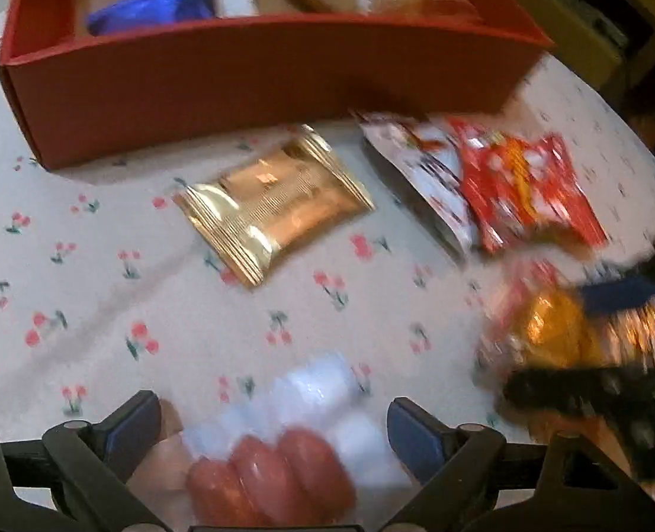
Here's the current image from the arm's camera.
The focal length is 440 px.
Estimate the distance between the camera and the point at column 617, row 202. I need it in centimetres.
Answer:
That's 27.9cm.
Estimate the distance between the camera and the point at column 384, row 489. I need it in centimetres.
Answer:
That's 15.5cm.
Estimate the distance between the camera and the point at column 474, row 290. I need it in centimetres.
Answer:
That's 20.6cm.
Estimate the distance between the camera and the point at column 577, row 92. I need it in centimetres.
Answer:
That's 33.6cm.
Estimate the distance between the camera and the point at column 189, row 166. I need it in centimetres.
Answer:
That's 19.4cm.
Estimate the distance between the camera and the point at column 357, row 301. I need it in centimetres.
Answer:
That's 18.7cm.
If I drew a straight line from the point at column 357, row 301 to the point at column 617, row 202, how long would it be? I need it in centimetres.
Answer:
They're about 23.5cm apart.
